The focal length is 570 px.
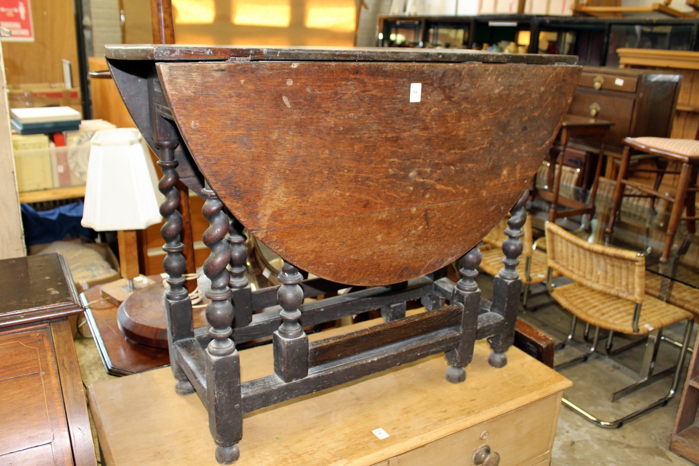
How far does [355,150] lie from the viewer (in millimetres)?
1200

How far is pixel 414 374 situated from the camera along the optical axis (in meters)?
1.63

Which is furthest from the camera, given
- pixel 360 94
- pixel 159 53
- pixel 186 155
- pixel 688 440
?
pixel 688 440

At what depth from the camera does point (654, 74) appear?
3.93 meters

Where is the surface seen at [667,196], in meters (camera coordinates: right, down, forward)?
(1.76, -0.20, 3.14)

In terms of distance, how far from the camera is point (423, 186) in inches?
52.5

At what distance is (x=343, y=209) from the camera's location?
124 centimetres

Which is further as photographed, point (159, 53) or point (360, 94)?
point (360, 94)

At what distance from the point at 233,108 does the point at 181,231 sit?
2.14ft

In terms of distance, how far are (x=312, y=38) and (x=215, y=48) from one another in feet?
3.31

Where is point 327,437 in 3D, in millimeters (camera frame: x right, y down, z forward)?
(-53, 487, 1346)

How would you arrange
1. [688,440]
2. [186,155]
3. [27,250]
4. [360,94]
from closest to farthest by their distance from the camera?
1. [360,94]
2. [186,155]
3. [688,440]
4. [27,250]

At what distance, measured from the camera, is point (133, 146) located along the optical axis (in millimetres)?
1689

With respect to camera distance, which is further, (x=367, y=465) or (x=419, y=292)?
(x=419, y=292)

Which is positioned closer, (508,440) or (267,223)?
(267,223)

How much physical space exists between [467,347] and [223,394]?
2.29ft

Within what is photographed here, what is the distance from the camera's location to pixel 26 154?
246 centimetres

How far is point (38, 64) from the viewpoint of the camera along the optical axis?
345 centimetres

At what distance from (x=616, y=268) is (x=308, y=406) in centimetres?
163

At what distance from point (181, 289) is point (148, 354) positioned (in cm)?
38

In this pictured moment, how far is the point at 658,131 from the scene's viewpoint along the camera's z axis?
411 centimetres

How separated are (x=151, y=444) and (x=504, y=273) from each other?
1.04 metres

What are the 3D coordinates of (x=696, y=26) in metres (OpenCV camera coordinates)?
(2.25, -1.34, 3.67)
